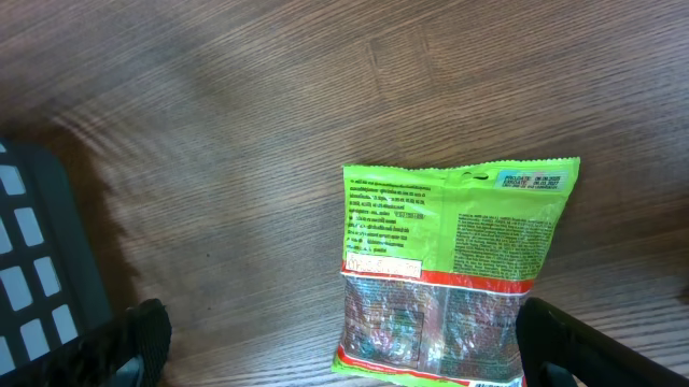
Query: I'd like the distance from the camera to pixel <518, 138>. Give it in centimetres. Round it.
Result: Around 24 cm.
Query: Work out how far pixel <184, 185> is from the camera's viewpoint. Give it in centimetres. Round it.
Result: Around 27 cm.
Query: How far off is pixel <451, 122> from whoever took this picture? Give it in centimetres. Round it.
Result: Around 24 cm.
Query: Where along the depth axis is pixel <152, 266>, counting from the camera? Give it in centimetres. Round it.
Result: Around 28 cm.
